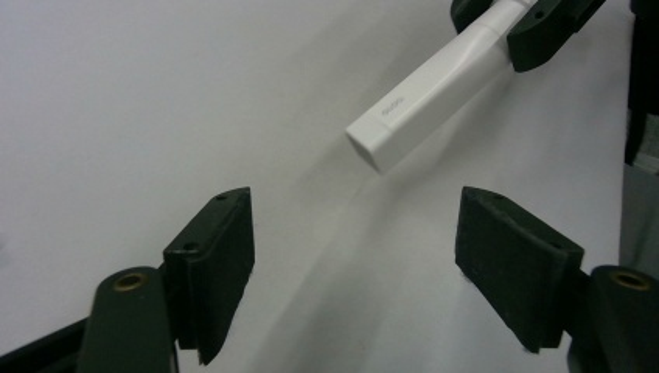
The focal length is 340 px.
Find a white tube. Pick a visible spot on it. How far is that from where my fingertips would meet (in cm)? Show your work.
Where the fingertips would meet: pixel (359, 206), depth ≈ 11.2 cm
White tube: pixel (432, 92), depth ≈ 11.1 cm
Forward = object depth − fingertip depth = 11.1 − 11.2 = -0.1 cm
Right of the fingertips ≈ 2.4 cm
Down from the fingertips ≈ -3.8 cm
Distance = √(forward² + right² + down²) = √((-0.1)² + 2.4² + (-3.8)²) = 4.5 cm
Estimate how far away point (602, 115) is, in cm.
20.3
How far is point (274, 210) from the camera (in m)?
0.16
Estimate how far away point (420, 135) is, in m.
0.12
